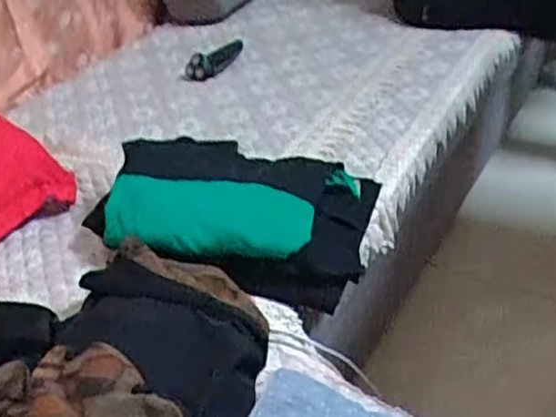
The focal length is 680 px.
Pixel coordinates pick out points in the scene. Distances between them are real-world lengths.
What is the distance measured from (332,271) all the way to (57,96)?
78.0cm

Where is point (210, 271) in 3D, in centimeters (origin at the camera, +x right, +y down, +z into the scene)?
(-8.1, 7.6, 81.4)

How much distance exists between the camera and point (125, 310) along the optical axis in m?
0.727

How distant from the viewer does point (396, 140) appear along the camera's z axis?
1107mm

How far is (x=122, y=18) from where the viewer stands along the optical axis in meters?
1.513

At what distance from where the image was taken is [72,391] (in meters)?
0.609

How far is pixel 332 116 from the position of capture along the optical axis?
1.174 m

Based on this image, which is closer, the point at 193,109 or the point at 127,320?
the point at 127,320

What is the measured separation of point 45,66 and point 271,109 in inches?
18.93

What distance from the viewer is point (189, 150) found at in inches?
39.12

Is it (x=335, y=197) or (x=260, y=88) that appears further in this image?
(x=260, y=88)

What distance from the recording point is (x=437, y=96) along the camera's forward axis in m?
1.259

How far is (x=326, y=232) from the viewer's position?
83.2 centimetres

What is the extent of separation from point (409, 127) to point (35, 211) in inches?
24.25

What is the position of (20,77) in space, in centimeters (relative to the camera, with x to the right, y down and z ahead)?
(-50.3, -25.5, 133.3)

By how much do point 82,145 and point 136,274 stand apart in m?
0.450

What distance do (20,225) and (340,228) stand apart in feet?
1.507

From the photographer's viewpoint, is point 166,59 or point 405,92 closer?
point 405,92

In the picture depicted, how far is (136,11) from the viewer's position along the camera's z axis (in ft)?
5.020

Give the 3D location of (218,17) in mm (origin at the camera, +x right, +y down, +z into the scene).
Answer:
(-133, -430, 1530)

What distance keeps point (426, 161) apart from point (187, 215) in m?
0.486

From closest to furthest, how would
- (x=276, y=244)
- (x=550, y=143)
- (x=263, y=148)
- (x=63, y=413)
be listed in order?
(x=63, y=413) → (x=276, y=244) → (x=263, y=148) → (x=550, y=143)

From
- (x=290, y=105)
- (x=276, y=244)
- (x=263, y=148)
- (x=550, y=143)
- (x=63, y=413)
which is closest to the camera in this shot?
(x=63, y=413)
